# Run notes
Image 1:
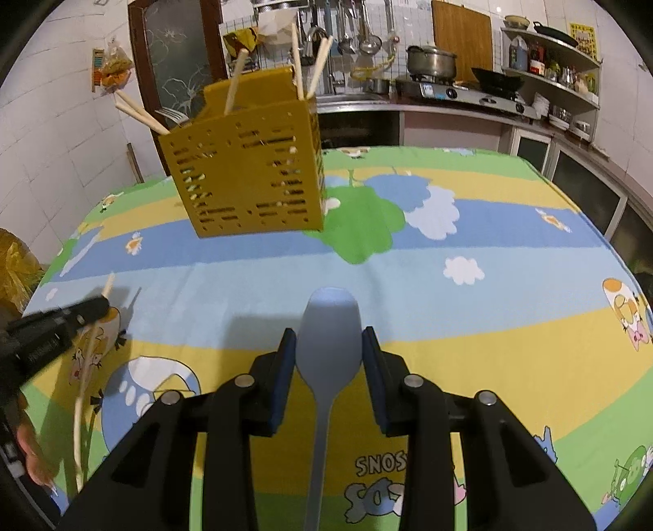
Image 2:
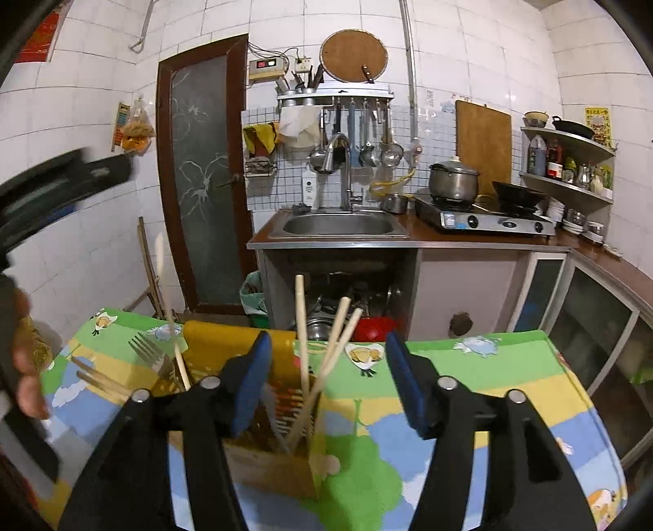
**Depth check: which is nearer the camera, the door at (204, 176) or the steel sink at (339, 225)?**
Looking at the door at (204, 176) and the steel sink at (339, 225), the camera sits closer to the steel sink.

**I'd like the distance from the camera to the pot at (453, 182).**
From the look of it, the pot at (453, 182) is 93.7 cm from the camera.

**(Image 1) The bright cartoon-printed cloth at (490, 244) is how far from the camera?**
The photo places the bright cartoon-printed cloth at (490, 244) at a depth of 21.7 cm.

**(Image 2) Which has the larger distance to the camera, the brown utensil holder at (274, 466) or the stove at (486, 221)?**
Out of the brown utensil holder at (274, 466) and the stove at (486, 221), the one further from the camera is the stove.

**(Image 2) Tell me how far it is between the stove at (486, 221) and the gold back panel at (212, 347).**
As the crow flies, the stove at (486, 221) to the gold back panel at (212, 347) is 105.4 cm.

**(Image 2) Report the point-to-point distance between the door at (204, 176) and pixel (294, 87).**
The actual distance between the door at (204, 176) and pixel (294, 87) is close to 74.5 cm.

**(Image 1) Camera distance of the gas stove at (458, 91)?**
The gas stove at (458, 91) sits 76.8 cm from the camera.

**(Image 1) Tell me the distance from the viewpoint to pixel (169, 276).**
Relative to the camera, pixel (169, 276) sits at a depth of 22.7 cm.

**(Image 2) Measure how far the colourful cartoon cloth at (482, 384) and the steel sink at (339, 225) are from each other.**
Measured in 3D, the distance from the colourful cartoon cloth at (482, 384) to the steel sink at (339, 225) is 86.6 cm.

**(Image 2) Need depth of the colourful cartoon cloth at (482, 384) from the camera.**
Measured from the camera, the colourful cartoon cloth at (482, 384) is 29.7 cm away.

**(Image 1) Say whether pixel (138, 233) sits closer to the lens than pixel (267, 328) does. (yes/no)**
no

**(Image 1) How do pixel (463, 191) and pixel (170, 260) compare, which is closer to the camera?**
The nearer to the camera, of pixel (463, 191) and pixel (170, 260), is pixel (170, 260).

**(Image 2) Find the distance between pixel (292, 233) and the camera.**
The range from the camera to pixel (292, 233) is 99.1 cm.

